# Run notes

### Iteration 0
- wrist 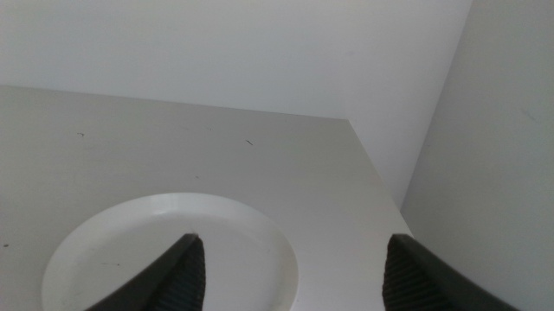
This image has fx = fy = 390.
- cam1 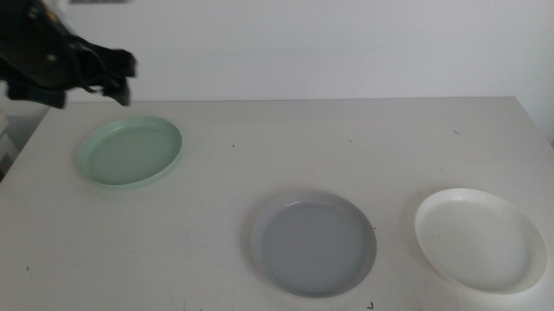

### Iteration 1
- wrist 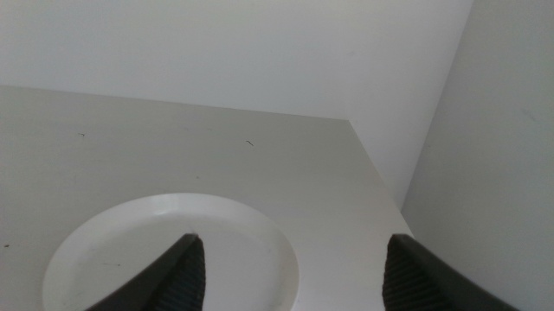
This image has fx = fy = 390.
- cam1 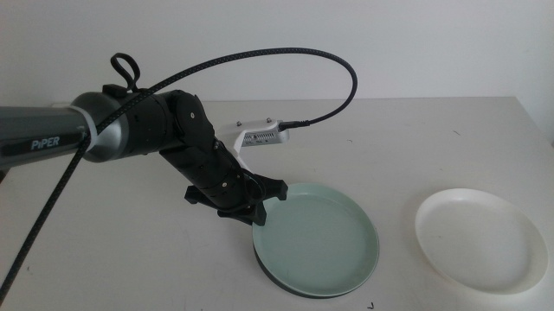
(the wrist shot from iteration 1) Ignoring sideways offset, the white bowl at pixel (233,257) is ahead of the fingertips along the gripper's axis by 18.9 cm.
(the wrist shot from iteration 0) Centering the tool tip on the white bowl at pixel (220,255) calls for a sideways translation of 5.6 cm left.
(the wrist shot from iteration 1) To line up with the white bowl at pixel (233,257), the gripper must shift left.
